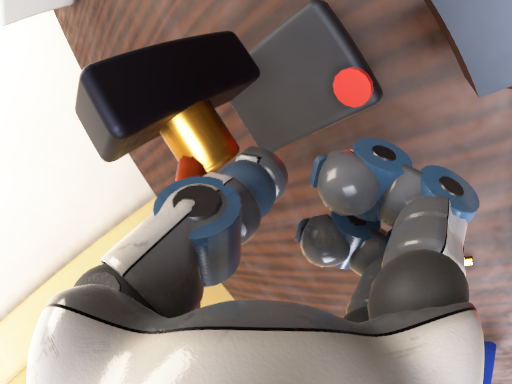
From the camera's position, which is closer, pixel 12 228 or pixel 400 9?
pixel 400 9

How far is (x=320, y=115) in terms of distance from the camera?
0.635 feet

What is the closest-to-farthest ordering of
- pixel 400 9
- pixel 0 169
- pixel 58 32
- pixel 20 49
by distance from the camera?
1. pixel 400 9
2. pixel 0 169
3. pixel 20 49
4. pixel 58 32

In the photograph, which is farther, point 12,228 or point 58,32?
point 58,32

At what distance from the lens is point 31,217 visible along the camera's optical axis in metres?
0.51

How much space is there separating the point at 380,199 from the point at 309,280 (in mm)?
353

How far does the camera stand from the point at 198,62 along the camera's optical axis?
0.405ft

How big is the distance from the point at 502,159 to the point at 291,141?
19.1cm

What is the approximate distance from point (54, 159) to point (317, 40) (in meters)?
0.74

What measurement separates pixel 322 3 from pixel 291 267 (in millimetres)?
363

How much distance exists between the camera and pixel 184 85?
11.5 centimetres

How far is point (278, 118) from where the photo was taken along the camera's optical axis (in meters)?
0.22

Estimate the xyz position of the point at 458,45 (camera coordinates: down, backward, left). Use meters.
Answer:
(-0.060, -0.073, -0.082)

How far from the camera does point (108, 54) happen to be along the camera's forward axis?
1.302 ft

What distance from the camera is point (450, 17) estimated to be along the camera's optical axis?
0.226 ft

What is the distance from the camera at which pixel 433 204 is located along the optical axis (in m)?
0.06

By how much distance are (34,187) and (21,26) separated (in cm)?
59.6

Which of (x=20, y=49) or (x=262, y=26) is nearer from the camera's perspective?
(x=262, y=26)

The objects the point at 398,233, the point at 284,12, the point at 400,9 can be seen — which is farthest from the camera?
the point at 284,12

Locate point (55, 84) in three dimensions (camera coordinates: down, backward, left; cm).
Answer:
(-33.2, -60.5, 62.0)

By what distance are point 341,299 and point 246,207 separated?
366 mm

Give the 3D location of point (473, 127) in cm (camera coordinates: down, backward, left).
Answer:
(-5.2, -15.8, -17.5)

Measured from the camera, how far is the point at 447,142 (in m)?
0.18
